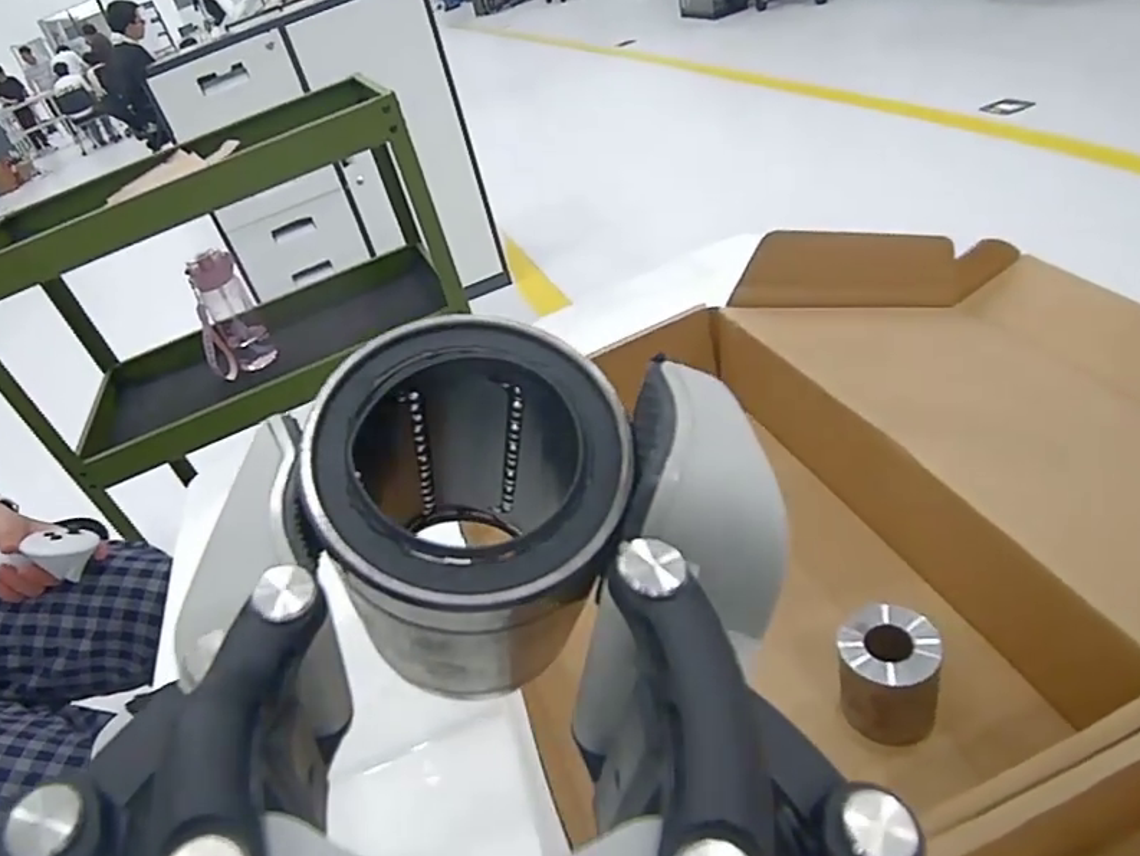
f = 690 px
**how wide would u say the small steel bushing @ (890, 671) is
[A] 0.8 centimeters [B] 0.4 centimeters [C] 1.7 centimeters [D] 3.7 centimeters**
D

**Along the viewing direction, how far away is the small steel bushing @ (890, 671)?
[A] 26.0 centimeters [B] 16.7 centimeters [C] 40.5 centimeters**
A

